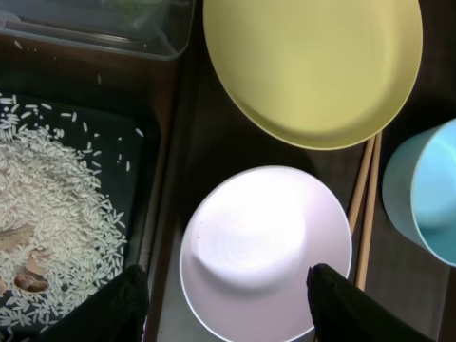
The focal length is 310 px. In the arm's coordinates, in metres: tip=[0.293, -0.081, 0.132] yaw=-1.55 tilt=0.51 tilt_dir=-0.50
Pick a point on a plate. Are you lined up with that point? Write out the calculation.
Plate: at (314, 60)
Where the gripper would land: (172, 213)
Offset right in the image ~ 0.113 m
Offset up in the image ~ 0.123 m
Image right, in the arm's axes = (cos(yaw), sin(yaw)) = (cos(-1.55), sin(-1.55)) = (0.021, -1.000)
Image up, in the arm's axes = (-sin(yaw), cos(yaw)) = (1.000, 0.021)
Move = offset right * image right + offset up * image up = 0.113 * (0.021, -1.000) + 0.123 * (1.000, 0.021) = (0.125, -0.110) m
Goal = tip + move = (0.293, -0.081) + (0.125, -0.110) = (0.418, -0.191) m
Distance to move = sqrt(0.125**2 + (-0.110)**2) = 0.167 m
Lined up (within 0.02 m)? 0.167 >= 0.02, so no
